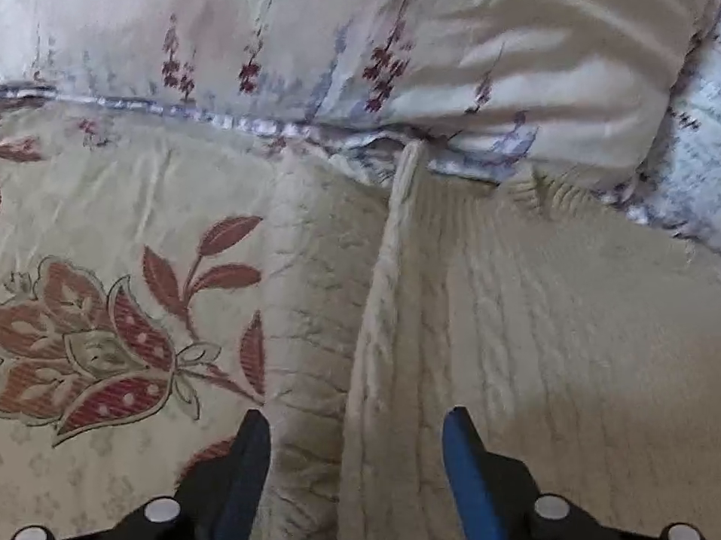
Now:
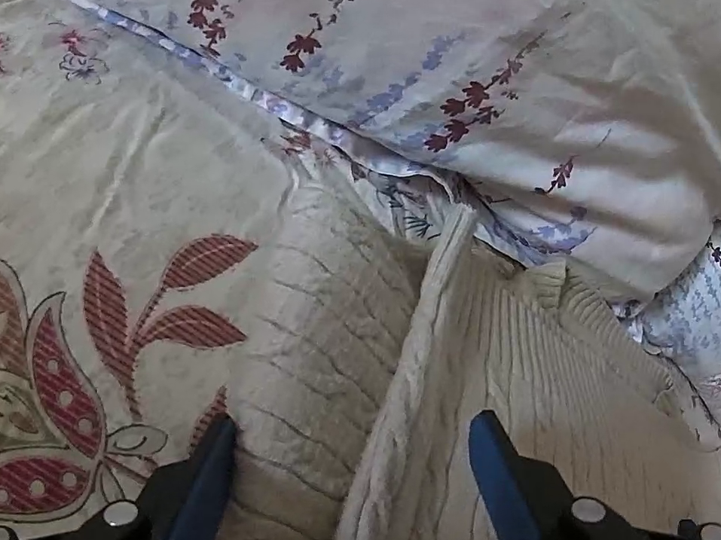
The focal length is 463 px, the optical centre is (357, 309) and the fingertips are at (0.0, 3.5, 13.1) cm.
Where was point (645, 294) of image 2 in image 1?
[623, 173]
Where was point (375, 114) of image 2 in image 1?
[320, 101]
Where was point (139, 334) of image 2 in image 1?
[188, 288]
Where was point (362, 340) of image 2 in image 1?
[347, 247]
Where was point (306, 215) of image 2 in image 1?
[285, 180]
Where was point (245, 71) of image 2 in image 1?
[218, 106]
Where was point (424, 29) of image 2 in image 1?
[323, 27]
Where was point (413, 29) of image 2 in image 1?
[314, 30]
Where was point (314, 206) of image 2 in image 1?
[290, 173]
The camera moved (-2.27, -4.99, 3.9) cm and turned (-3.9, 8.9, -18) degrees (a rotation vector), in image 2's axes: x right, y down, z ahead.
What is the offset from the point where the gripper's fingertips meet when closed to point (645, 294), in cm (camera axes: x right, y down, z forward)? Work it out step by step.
Same point in image 1: (623, 173)
Lens distortion: significant, but it mostly cancels in the depth
Without the rotation = (623, 173) rotated by (3.9, -8.9, 18) degrees = (570, 224)
Shift in x = 570 − 645 = -75 px
Pixels from centre = 570 − 357 = 213 px
Depth = (focal length × move right − pixels from centre × move ahead) / shift = (463 × (-2.27) − 213 × 3.9) / (-75) = (-1051.01 − 830.7) / (-75) = -1881.71 / (-75) = 25.1 cm
Right of the camera ≈ 18.2 cm
Down from the camera ≈ -0.9 cm
Offset = (right, down, depth) − fingertips = (18.2, -0.9, 25.1) − (0.0, 3.5, 13.1) = (18.2, -4.4, 12.0) cm
Between the fingers? no
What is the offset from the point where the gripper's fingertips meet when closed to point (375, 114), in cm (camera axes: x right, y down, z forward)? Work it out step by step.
Same point in image 1: (320, 101)
Lens distortion: too large to triangulate
Depth ≈ 17.0 cm
Right of the camera ≈ 0.7 cm
Down from the camera ≈ -7.6 cm
Offset = (right, down, depth) − fingertips = (0.7, -7.6, 17.0) − (0.0, 3.5, 13.1) = (0.7, -11.1, 3.9) cm
Between the fingers? no
